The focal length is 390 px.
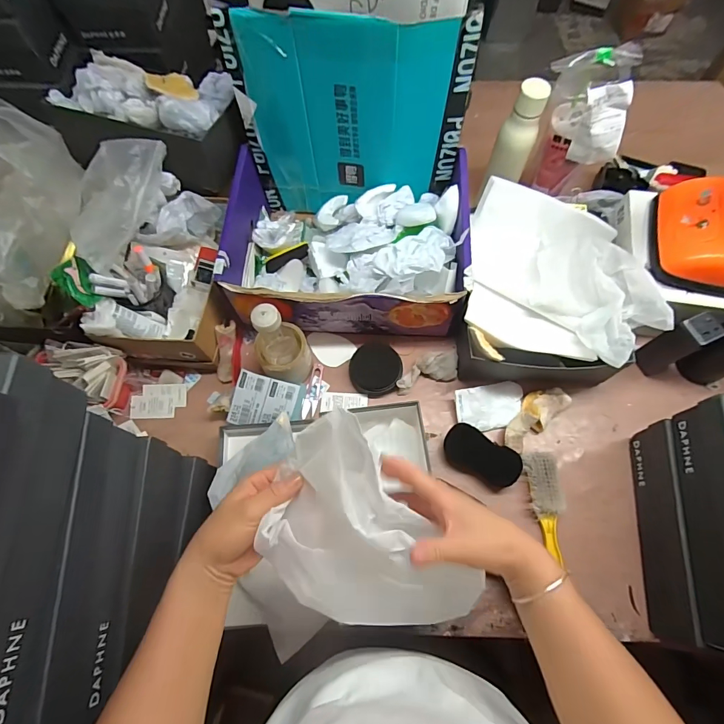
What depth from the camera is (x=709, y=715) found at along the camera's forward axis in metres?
0.708

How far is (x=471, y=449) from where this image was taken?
63.2cm

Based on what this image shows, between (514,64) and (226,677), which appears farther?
(514,64)

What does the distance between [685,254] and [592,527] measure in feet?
1.449

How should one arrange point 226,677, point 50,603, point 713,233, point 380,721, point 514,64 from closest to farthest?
point 380,721, point 50,603, point 713,233, point 226,677, point 514,64

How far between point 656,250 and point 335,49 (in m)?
0.573

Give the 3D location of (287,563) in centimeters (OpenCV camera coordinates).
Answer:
(-7.0, 19.1, 35.2)

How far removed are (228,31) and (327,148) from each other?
19.8 cm

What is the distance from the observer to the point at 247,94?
0.664 meters

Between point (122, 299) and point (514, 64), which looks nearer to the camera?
point (122, 299)

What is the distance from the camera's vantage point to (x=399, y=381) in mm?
678

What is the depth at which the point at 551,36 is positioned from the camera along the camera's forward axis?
6.962 ft

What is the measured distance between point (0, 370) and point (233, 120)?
575 mm

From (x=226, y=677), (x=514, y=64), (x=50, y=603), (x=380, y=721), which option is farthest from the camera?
(x=514, y=64)

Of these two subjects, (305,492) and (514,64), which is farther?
(514,64)

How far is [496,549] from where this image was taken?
32.1 centimetres

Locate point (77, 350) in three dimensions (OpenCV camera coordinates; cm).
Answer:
(-47.3, -1.5, 66.1)

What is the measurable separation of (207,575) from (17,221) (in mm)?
645

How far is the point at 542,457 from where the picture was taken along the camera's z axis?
61.9cm

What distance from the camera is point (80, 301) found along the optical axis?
62.9 cm

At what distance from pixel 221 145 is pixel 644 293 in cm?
72.7

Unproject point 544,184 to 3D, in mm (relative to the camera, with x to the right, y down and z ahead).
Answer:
(345, -328, 778)

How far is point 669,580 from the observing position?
50.9 centimetres
